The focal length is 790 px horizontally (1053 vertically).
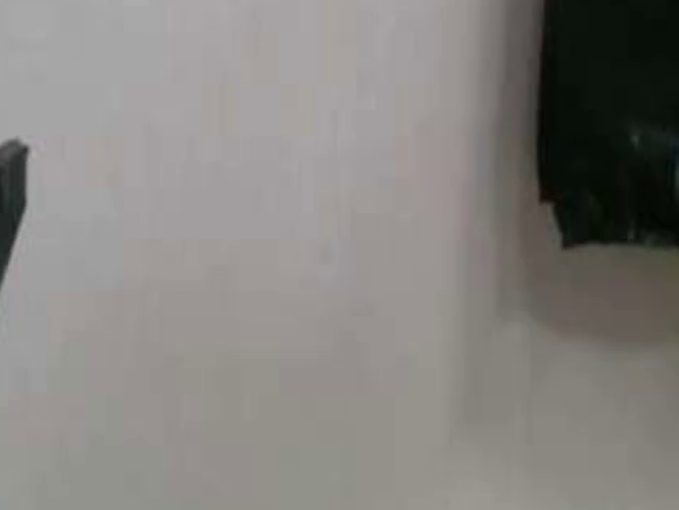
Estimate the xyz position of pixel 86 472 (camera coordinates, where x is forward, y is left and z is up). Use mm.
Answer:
(451, 146, -93)

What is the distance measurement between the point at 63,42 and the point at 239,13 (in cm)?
9.3

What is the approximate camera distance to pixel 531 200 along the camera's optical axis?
1.387 ft

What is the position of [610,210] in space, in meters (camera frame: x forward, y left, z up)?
(0.371, -0.124, 0.016)

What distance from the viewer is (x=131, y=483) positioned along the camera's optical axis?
1.487 ft

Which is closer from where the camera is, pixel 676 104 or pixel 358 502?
pixel 676 104

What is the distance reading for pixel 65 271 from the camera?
0.422m

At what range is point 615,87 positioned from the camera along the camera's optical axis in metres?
0.360

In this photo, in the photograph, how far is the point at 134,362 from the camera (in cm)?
43.6

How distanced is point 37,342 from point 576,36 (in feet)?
1.006

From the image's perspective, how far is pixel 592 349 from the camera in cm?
44.5

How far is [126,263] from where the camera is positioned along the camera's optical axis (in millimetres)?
422

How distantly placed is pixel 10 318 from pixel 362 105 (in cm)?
21.4

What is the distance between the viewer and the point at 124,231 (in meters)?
0.418

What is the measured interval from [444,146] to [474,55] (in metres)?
0.038

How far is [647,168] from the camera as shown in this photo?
1.191ft

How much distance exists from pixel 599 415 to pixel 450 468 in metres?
0.085

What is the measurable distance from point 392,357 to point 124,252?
15.3cm

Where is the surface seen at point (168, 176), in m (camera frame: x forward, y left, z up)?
(0.411, 0.091, 0.032)

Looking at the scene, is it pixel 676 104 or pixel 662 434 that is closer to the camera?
pixel 676 104
